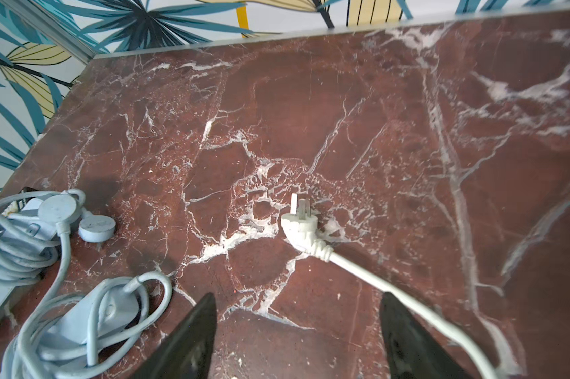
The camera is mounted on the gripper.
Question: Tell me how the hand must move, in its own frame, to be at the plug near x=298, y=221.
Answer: 0.1cm right, 4.1cm down and 10.5cm forward

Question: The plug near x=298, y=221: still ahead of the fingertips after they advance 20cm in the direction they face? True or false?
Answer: False

